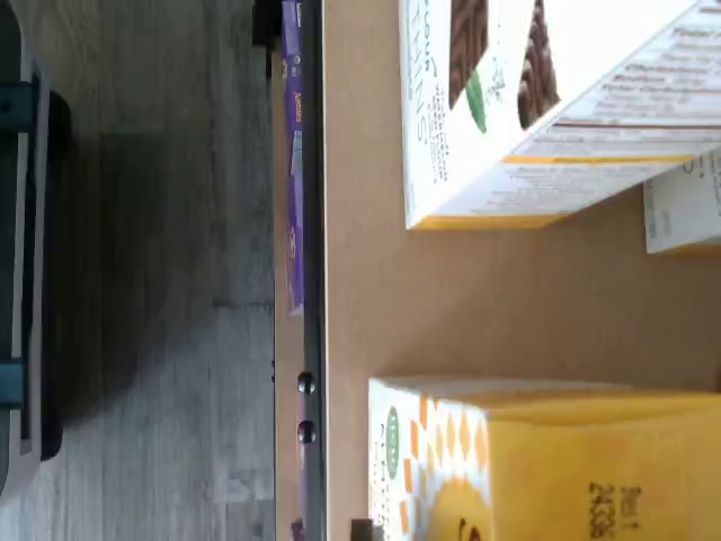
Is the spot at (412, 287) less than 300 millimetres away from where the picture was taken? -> Yep.
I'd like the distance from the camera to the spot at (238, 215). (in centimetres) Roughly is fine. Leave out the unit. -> 96
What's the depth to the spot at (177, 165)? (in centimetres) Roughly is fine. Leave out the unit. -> 96
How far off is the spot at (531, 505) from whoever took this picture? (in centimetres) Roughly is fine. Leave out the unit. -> 11
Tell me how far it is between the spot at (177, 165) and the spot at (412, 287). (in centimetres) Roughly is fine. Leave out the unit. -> 78
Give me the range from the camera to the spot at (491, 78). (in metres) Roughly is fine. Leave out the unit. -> 0.15
